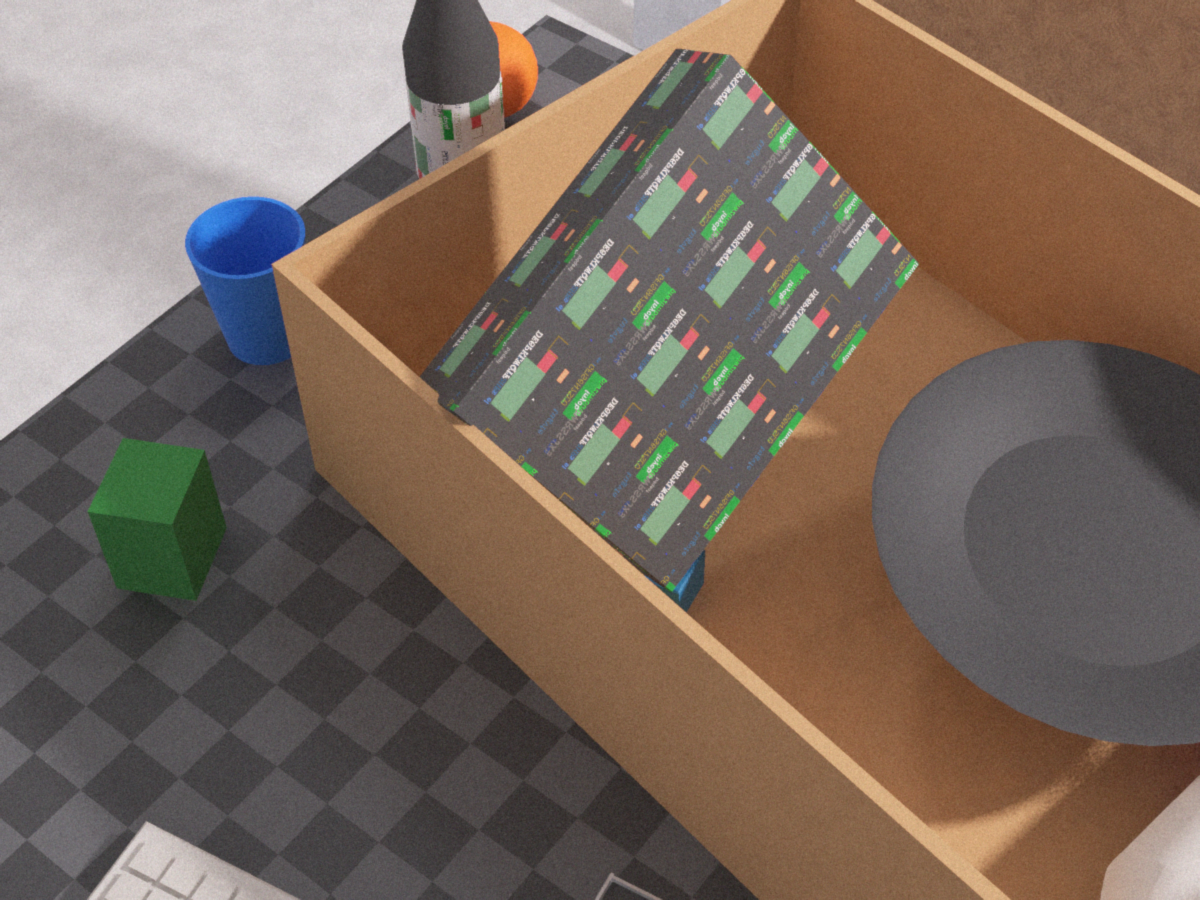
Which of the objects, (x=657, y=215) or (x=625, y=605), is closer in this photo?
(x=625, y=605)

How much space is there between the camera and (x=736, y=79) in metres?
0.87

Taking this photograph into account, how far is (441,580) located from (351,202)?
0.34 metres

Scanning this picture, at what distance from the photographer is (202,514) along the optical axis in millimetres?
984

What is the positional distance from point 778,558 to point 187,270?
4.760 ft

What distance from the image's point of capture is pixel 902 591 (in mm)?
880

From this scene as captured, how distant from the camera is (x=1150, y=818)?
897 mm

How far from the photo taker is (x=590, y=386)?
877mm

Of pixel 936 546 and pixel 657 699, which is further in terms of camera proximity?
pixel 936 546

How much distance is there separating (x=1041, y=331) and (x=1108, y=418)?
14.2cm

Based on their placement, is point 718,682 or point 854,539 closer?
point 718,682

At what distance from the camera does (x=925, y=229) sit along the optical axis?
1130mm

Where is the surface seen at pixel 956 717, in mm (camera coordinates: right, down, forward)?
(189, 142, 937)

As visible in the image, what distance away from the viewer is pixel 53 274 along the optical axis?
2.27 m

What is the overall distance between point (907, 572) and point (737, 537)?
0.481 ft

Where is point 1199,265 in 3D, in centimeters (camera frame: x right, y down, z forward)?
(32.9, -10.1, 96.7)

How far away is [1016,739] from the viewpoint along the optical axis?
3.044 feet
